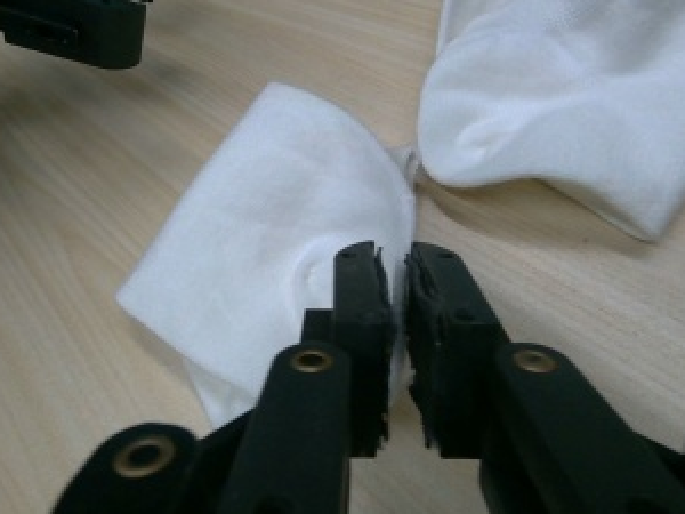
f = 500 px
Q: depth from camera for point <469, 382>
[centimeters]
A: about 7.3 cm
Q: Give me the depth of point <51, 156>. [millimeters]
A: about 209 mm
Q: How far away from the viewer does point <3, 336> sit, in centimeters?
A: about 17.0 cm
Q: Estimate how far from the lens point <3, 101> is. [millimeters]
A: about 238 mm
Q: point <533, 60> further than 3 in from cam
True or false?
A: true
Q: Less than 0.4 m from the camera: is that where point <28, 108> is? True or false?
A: true
